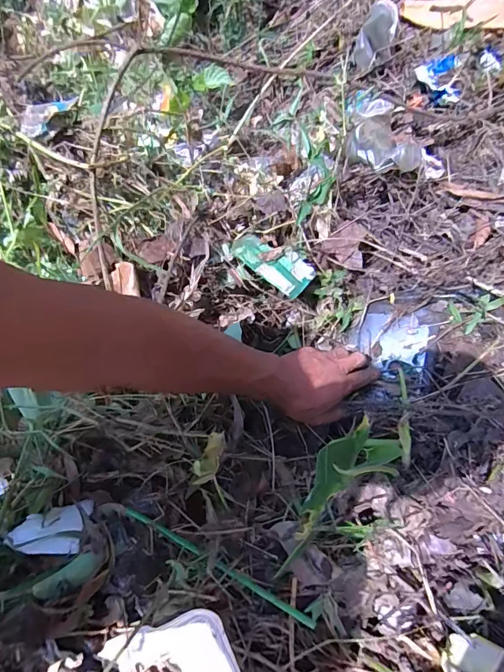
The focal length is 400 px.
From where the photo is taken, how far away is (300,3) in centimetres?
94.2

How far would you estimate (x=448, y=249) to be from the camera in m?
0.583

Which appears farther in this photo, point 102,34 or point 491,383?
point 102,34

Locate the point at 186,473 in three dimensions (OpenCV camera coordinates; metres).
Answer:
(-0.090, 0.189, 0.550)

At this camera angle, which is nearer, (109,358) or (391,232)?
(109,358)

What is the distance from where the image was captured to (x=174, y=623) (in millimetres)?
437

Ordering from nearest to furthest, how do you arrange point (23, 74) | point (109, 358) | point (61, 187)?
point (109, 358), point (61, 187), point (23, 74)

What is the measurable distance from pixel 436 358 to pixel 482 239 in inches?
7.31

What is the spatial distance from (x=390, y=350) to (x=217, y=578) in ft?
1.237

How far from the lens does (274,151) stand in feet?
2.896

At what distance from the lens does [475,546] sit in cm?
45.2

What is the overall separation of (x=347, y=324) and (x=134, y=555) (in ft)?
1.440

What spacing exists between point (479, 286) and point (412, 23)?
59.8 cm

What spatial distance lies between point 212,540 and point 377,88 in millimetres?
856

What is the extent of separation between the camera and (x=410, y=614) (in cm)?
43.5

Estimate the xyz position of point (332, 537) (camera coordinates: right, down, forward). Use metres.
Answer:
(0.097, 0.242, 0.481)

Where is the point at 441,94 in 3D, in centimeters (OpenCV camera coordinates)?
(33.9, -43.1, 71.3)

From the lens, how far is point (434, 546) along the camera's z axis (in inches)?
17.64

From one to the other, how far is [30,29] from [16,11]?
1.91 inches

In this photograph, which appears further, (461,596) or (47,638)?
(47,638)

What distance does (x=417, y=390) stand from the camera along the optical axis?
1.779 feet

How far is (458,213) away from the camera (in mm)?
605

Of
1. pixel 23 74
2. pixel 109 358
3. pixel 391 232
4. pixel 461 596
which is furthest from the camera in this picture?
pixel 23 74
